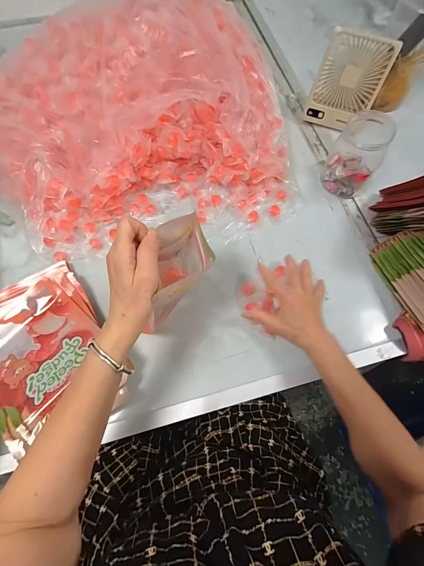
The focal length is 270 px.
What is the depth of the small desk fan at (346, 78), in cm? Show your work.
Edge pixels: (369, 33), (332, 129)
Real span: about 22.6 cm
Apparent span = sqrt((369 - 332)^2 + (129 - 33)^2) = 103 px
Depth = focal length * real span / apparent span = 270 * 22.6 / 103 = 59.2 cm
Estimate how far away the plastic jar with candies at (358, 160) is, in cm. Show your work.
Edge pixels: (384, 113), (330, 194)
Real span: about 19.1 cm
Apparent span = sqrt((384 - 330)^2 + (194 - 113)^2) = 97 px
Depth = focal length * real span / apparent span = 270 * 19.1 / 97 = 53.2 cm
